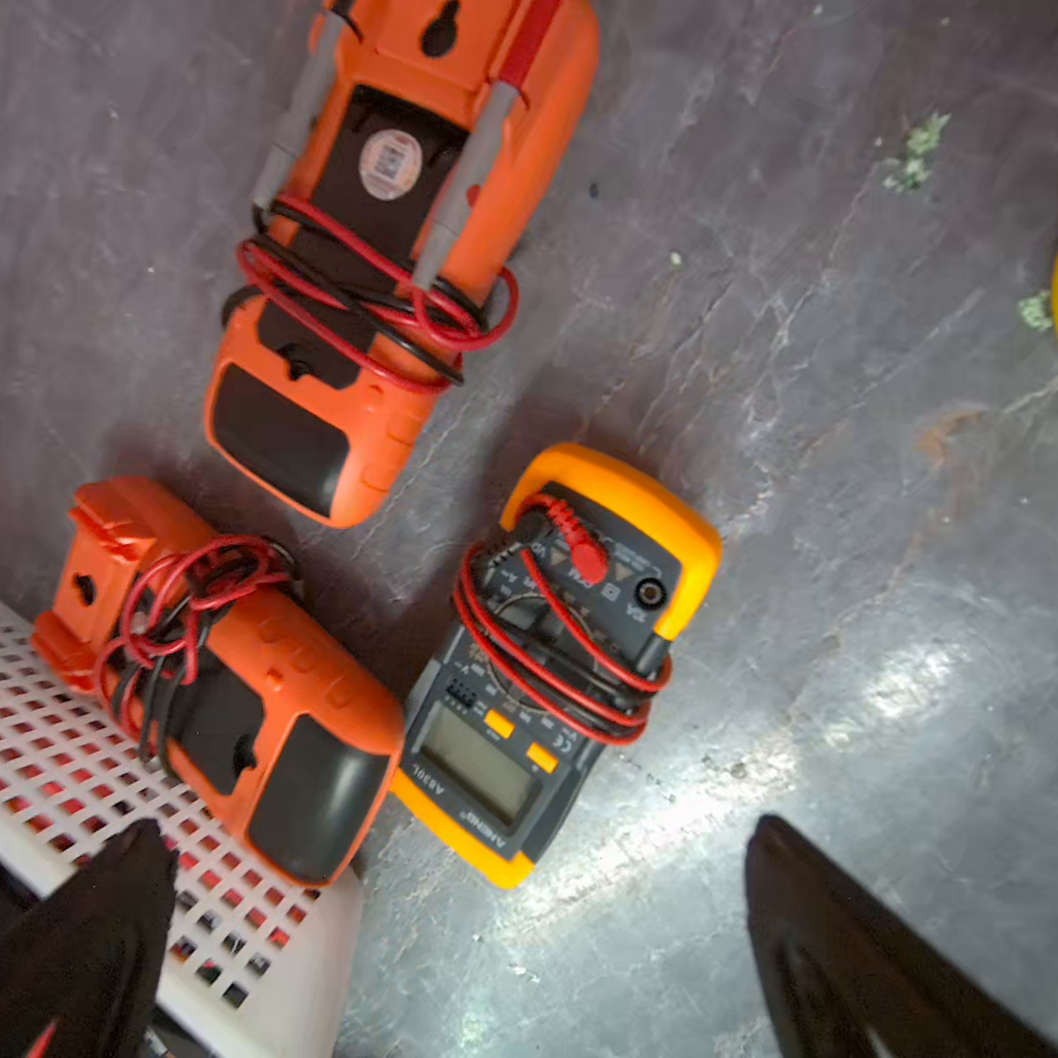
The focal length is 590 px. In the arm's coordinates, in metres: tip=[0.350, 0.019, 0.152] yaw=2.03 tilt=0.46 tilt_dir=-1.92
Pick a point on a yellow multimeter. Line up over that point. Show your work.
Yellow multimeter: at (543, 674)
Spot straight below the gripper: (549, 654)
Error right in the image ≈ -0.001 m
Error up in the image ≈ -0.005 m
Image right, in the arm's axes = (cos(yaw), sin(yaw)) = (cos(2.03), sin(2.03)) = (-0.443, 0.896)
Image up, in the arm's axes = (-sin(yaw), cos(yaw)) = (-0.896, -0.443)
Move = error right × image right + error up × image up = -0.001 × (-0.443, 0.896) + (-0.005) × (-0.896, -0.443) = (0.005, 0.001) m
Target = tip + move = (0.350, 0.019) + (0.005, 0.001) = (0.355, 0.020) m
Length of the move = √(0.005² + 0.001²) = 0.005 m
Lined up before moving (within 0.02 m)? 0.005 < 0.02, so yes
